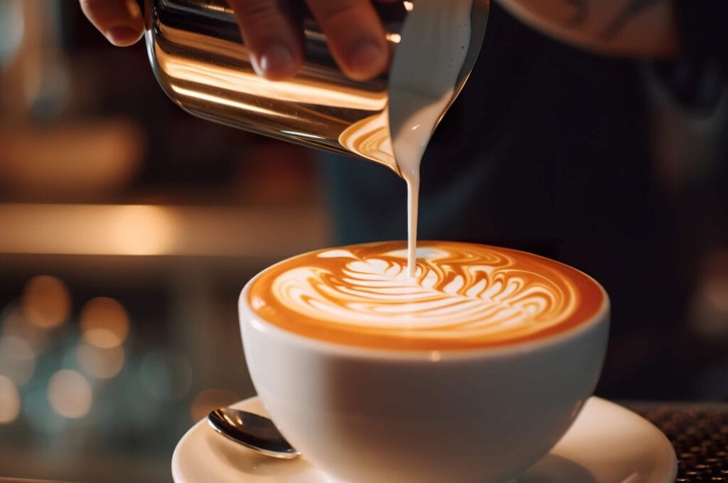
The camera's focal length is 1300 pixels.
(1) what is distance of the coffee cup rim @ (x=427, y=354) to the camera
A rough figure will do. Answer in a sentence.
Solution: The z-distance from the camera to the coffee cup rim @ (x=427, y=354) is 14 inches.
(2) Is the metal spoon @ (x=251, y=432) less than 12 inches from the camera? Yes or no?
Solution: No
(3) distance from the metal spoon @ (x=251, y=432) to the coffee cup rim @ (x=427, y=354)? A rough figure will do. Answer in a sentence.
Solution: As the crow flies, the metal spoon @ (x=251, y=432) to the coffee cup rim @ (x=427, y=354) is 4 inches.
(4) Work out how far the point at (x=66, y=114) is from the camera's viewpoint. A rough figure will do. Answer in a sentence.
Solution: From the lens, the point at (x=66, y=114) is about 25 inches away.
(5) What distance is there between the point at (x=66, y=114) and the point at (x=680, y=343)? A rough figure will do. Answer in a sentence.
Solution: As the crow flies, the point at (x=66, y=114) to the point at (x=680, y=343) is 12 inches.
